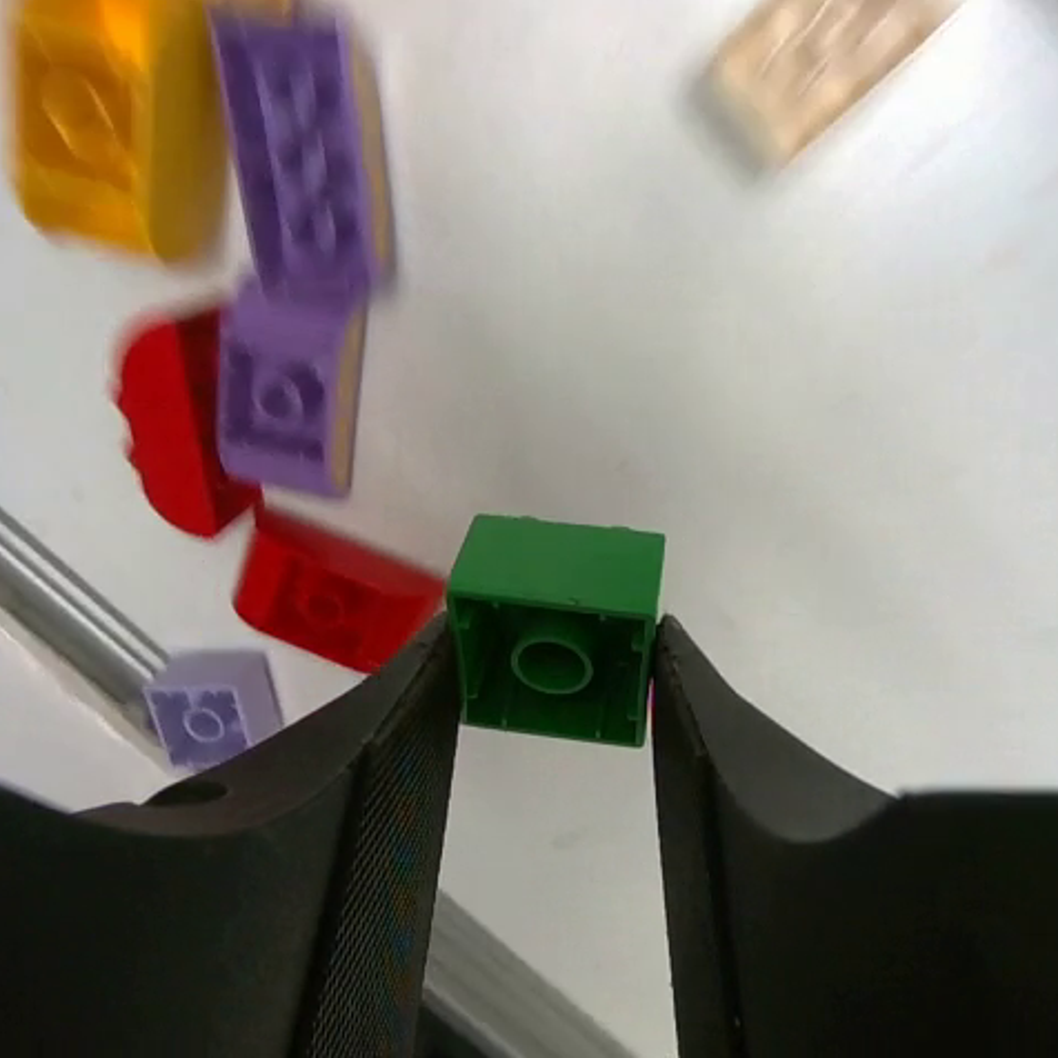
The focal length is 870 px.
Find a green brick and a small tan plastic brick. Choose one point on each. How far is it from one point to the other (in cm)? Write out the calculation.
Green brick: pixel (552, 603), depth ≈ 13.7 cm
Small tan plastic brick: pixel (803, 58), depth ≈ 19.4 cm
Gap in the image plane ≈ 13.0 cm
Depth gap = 19.4 − 13.7 = 5.7 cm
Total distance = √(gap in the image plane² + depth gap²) = √(13.0² + 5.7²) = 14.2 cm
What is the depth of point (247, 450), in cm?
24.2
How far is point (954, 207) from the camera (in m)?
0.223
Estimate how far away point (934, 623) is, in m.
0.271
